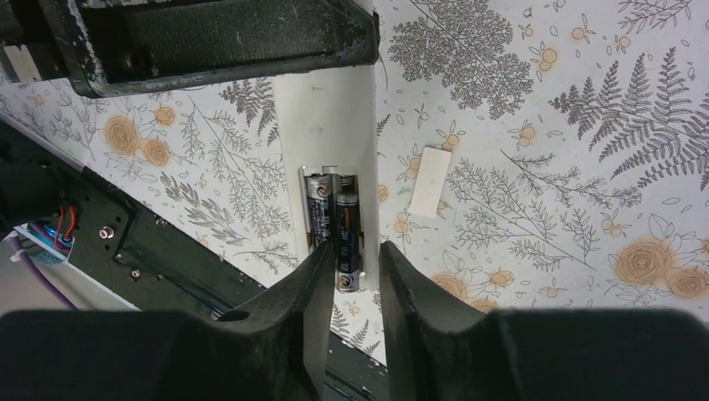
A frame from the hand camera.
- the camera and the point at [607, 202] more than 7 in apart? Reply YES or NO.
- YES
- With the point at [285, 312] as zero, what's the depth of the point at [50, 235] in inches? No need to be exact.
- about 13 in
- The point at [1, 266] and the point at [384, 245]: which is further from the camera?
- the point at [1, 266]
